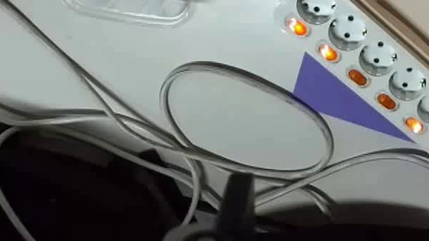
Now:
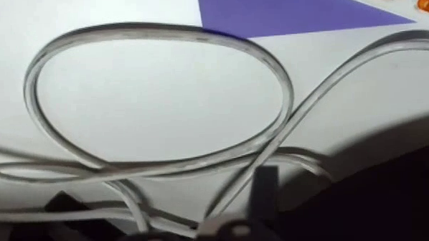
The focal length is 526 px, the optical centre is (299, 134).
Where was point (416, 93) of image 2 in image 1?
[412, 190]
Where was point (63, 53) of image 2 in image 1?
[199, 73]
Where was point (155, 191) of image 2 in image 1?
[213, 175]
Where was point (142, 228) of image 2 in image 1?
[195, 194]
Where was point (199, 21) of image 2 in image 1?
[292, 90]
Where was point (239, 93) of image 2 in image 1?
[297, 141]
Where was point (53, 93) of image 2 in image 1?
[180, 92]
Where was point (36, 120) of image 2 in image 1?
[161, 102]
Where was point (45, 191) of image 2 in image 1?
[145, 145]
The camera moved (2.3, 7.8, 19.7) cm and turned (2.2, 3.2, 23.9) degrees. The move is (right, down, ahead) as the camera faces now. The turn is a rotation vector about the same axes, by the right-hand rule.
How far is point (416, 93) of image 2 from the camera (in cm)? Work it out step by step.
In image 1: (412, 190)
Lens distortion: small
Without the rotation = (412, 190) rotated by (-2.2, -3.2, -23.9) degrees = (400, 165)
Disparity in y = 165 - 93 = 72 px
Pixels from centre = 165 - 134 = 31 px
Depth = (focal length × move down - pixels from centre × move ahead) / disparity = (526 × 7.8 - 31 × 19.7) / 72 = (4102.8 - 610.7) / 72 = 3492.1 / 72 = 48.5 cm
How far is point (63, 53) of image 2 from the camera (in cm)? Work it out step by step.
In image 1: (199, 73)
Lens distortion: small
Without the rotation = (199, 73) rotated by (-2.2, -3.2, -23.9) degrees = (157, 144)
Disparity in x = 157 - 63 = 94 px
Pixels from centre = 157 - 299 = -142 px
Depth = (focal length × move right - pixels from centre × move ahead) / disparity = (526 × 2.3 - (-142) × 19.7) / 94 = (1209.8 - (-2797.4)) / 94 = 4007.2 / 94 = 42.6 cm
